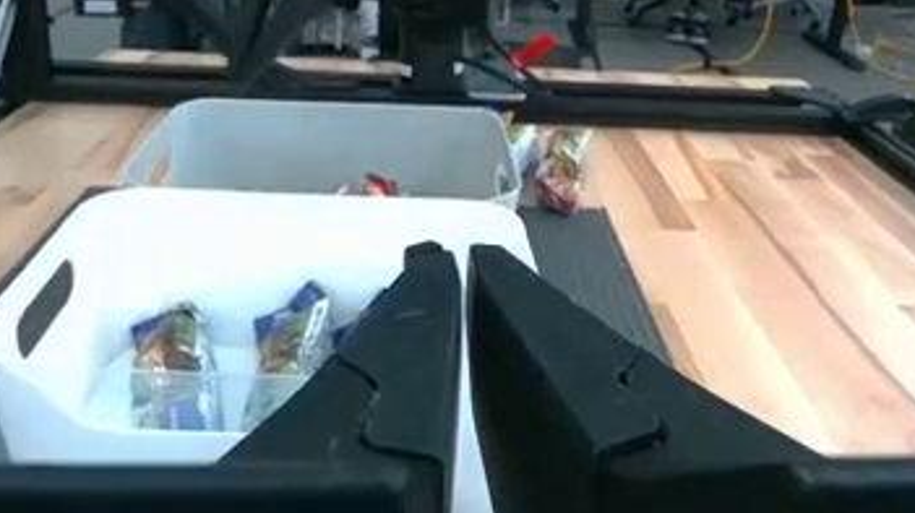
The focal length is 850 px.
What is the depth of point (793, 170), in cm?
66.2
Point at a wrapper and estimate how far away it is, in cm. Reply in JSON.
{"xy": [173, 389], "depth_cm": 34.0}
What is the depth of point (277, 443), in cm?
6.0
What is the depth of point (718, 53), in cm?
418.6
